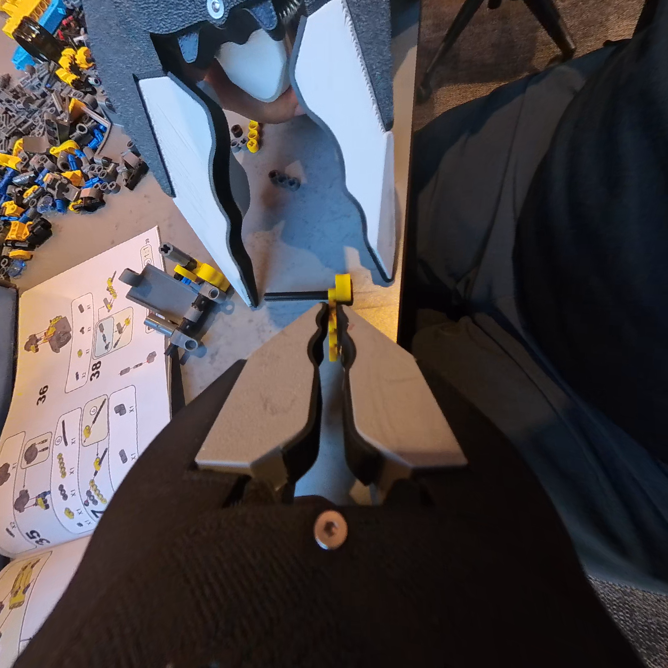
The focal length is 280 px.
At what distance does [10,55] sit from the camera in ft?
1.032

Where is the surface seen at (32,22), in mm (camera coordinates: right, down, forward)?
(-278, -288, 259)

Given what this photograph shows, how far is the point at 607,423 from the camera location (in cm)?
19.1

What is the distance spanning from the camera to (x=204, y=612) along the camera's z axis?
41mm

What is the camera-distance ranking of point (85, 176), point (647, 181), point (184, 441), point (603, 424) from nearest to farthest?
point (184, 441) → point (647, 181) → point (603, 424) → point (85, 176)

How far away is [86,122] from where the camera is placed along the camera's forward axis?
23.9 cm

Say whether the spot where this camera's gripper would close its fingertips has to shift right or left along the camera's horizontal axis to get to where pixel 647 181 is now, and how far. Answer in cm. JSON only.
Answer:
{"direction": "right", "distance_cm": 14.0}

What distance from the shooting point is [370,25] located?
0.302ft

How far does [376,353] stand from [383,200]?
2.70 inches

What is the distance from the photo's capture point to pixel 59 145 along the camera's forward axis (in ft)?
0.784

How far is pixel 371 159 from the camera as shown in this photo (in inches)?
4.41

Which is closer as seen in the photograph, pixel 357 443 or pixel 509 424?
pixel 357 443

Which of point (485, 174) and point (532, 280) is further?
point (485, 174)

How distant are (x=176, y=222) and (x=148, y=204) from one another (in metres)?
0.034

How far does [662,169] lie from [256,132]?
8.61 inches

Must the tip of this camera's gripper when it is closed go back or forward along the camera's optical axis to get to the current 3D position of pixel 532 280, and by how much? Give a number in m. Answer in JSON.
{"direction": "forward", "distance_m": 0.053}

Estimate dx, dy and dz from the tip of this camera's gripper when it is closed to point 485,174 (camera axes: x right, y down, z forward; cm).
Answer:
(13.9, -13.2, 10.6)

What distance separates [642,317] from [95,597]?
212 mm

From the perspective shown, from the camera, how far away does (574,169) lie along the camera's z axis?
0.547ft

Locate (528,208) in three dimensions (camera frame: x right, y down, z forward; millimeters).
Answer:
(150, -97, 216)

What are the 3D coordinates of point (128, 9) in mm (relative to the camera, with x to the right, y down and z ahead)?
(-68, -107, 93)

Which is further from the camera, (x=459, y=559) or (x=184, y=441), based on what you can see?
(x=184, y=441)

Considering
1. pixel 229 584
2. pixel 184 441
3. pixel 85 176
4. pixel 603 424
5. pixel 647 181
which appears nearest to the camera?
pixel 229 584

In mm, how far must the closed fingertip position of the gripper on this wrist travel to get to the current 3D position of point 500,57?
1311

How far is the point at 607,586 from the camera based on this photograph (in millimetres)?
621

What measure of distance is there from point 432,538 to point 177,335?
15.6cm

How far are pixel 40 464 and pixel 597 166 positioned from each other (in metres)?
0.350
